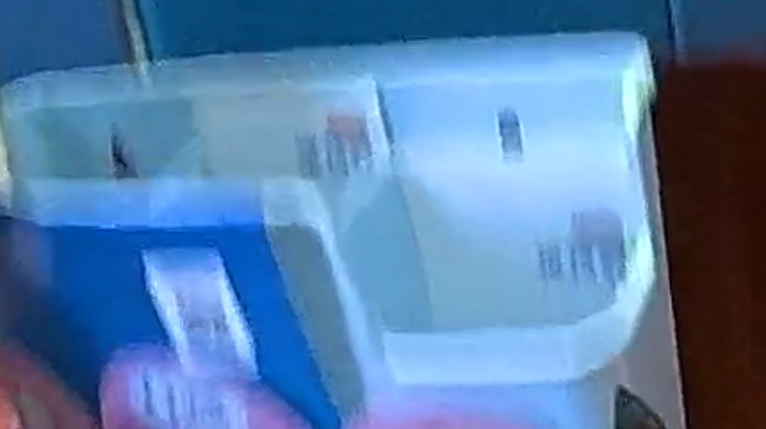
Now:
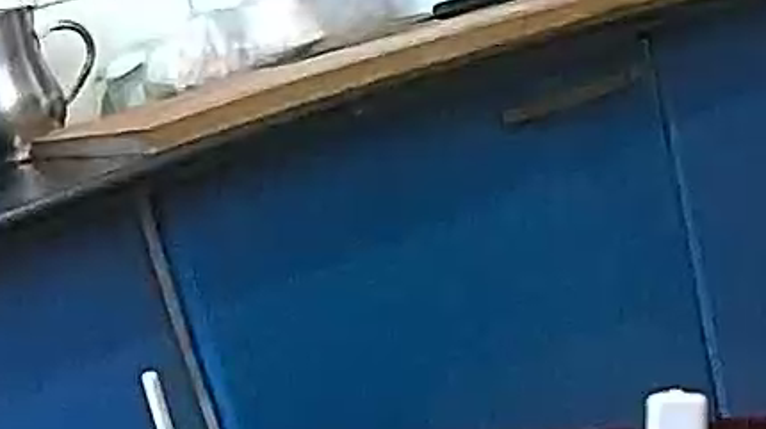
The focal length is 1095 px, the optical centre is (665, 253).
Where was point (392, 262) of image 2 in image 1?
out of view
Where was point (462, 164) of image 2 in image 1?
out of view
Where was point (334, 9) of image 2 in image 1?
out of view
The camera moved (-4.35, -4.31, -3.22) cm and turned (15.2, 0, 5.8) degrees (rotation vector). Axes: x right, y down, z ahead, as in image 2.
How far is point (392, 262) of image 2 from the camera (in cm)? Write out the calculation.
Same point in image 1: out of view, so can't triangulate
Estimated depth ≈ 79.5 cm
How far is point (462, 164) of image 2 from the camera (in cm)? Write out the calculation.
Same point in image 1: out of view, so can't triangulate
Estimated depth ≈ 82.9 cm
